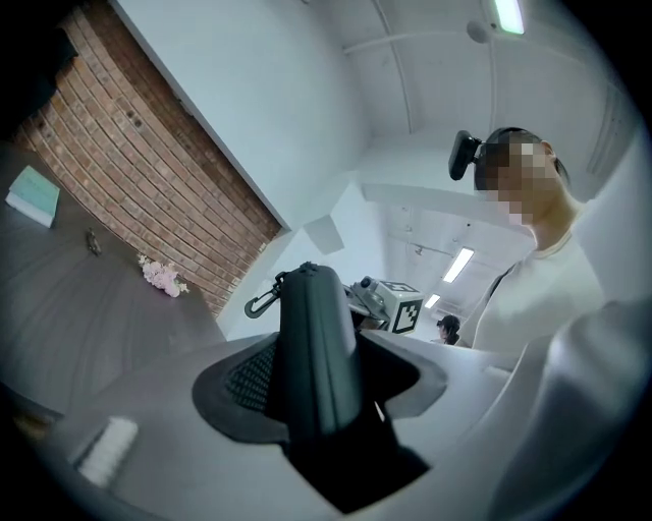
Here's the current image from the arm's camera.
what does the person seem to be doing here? someone wearing a head-mounted device seems to be using a gripper to handle a dark case with a clip on it.
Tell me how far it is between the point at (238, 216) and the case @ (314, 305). roughly 965mm
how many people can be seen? two, one close up and one in the background
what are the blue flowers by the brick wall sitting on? the flowers are actually pink, and they're sitting on a dark grey surface.
